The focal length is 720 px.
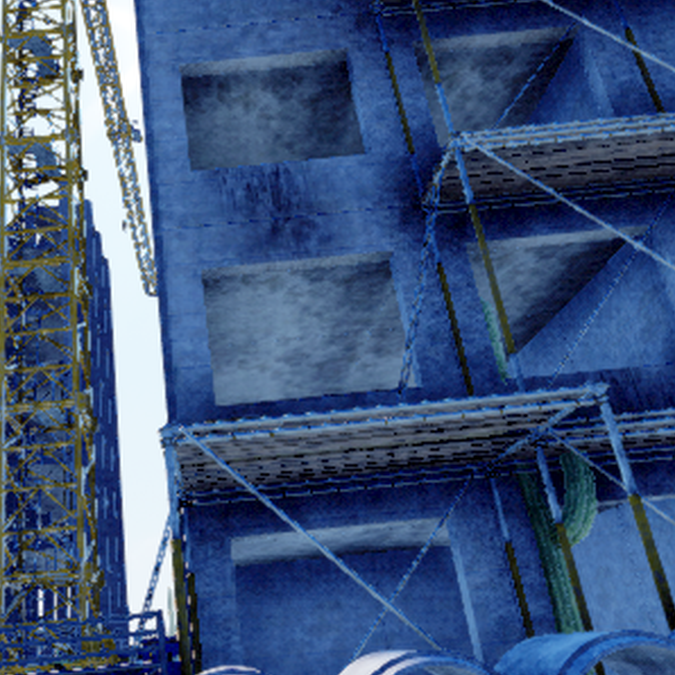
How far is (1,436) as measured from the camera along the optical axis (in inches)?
785

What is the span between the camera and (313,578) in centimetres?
1691

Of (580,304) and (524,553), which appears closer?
(524,553)

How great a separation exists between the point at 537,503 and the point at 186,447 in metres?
5.09

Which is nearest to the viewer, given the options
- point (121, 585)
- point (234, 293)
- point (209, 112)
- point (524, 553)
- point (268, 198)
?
point (524, 553)

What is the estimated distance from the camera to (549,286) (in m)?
14.9

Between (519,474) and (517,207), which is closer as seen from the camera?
(519,474)

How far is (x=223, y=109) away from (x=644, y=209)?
7539mm

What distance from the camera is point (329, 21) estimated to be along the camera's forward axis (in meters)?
13.1

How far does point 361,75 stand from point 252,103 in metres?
2.58

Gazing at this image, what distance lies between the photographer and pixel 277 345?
50.0 feet

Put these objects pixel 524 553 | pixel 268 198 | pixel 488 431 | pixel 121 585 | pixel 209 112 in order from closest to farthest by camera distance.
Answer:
pixel 488 431
pixel 524 553
pixel 268 198
pixel 209 112
pixel 121 585

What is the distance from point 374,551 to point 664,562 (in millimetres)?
6003

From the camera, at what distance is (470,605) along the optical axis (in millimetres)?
9494

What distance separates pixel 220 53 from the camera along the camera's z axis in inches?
493

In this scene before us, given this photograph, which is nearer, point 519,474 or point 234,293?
point 519,474

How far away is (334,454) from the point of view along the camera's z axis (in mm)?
8283

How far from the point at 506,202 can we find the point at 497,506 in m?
4.81

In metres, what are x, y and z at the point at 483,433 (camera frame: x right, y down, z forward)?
(1.54, 1.10, 8.59)

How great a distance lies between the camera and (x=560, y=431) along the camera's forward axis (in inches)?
341

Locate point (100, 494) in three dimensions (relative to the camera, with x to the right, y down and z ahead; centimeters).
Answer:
(-1376, 915, 3975)

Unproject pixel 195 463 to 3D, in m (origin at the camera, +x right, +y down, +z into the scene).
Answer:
(-1.63, 1.43, 7.98)

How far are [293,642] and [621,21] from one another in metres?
13.7
